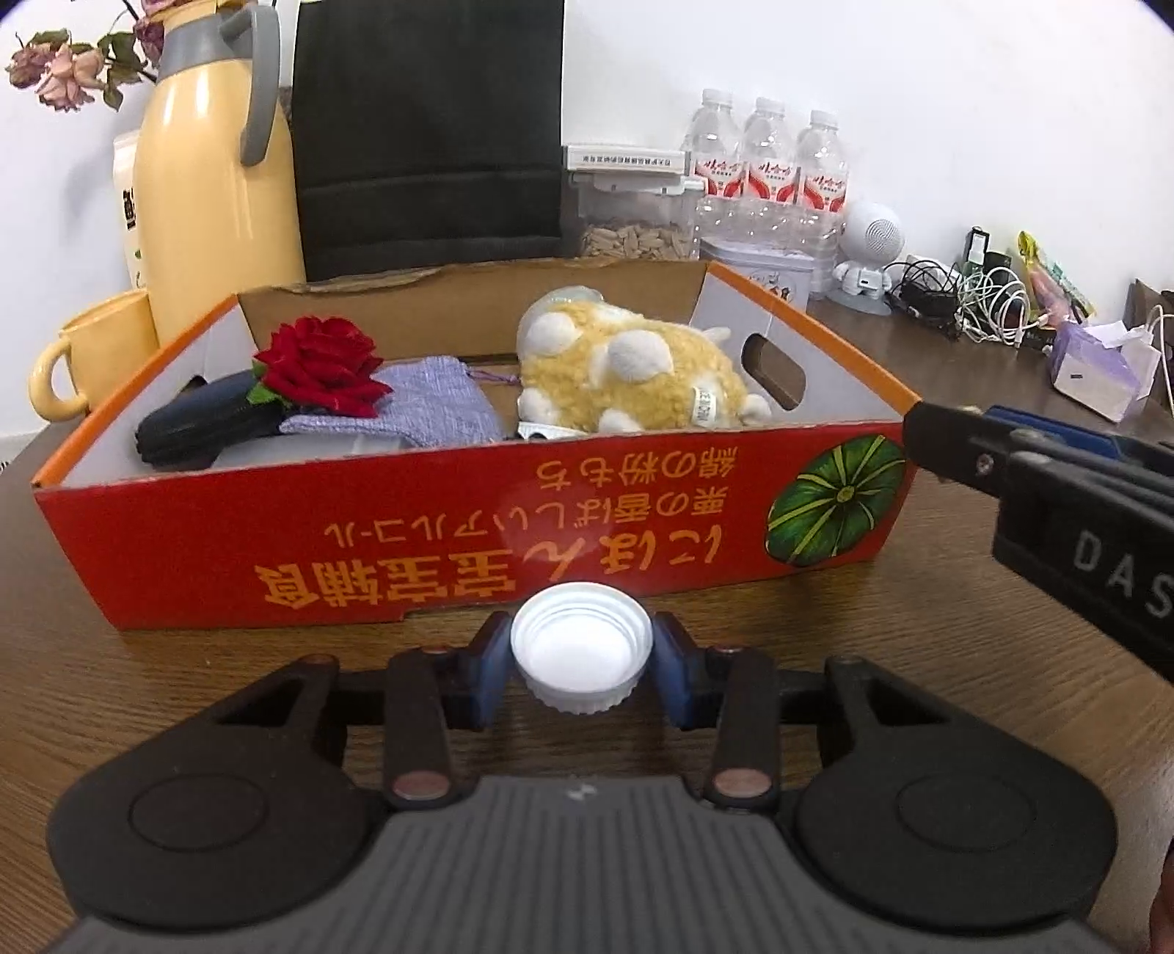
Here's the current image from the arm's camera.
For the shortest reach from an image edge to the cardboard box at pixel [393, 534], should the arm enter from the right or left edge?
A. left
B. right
A
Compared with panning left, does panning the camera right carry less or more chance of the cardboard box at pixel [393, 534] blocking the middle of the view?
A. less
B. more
A
